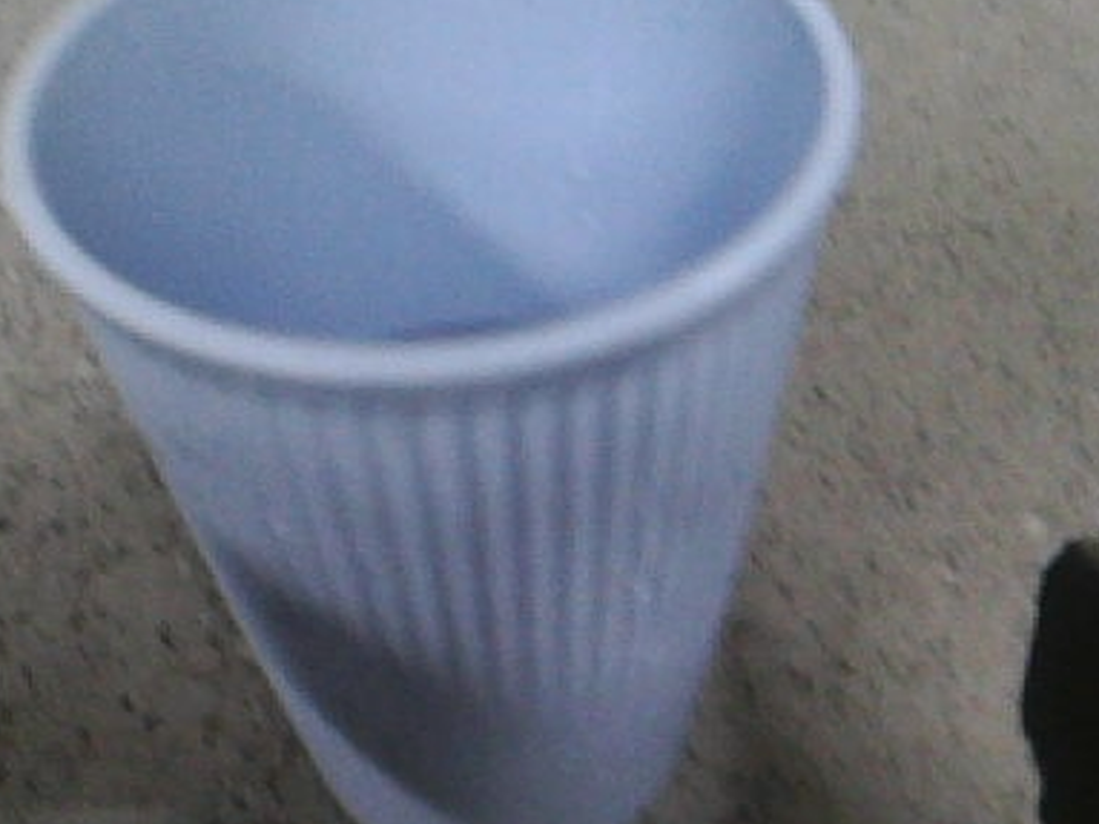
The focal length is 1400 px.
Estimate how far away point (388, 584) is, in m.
0.131
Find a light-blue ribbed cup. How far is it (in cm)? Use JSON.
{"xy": [426, 185], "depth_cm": 18.6}
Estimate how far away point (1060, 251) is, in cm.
27.7
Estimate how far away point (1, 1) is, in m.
0.366
